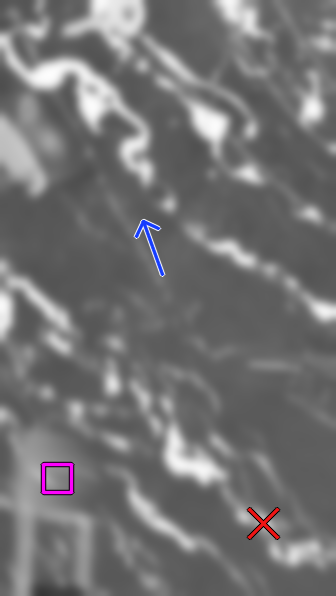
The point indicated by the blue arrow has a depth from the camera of three hundred fifty-nine millimetres.
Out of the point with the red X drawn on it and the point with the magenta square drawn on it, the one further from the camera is the point with the red X drawn on it.
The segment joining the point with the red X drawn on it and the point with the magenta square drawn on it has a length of two hundred three millimetres.
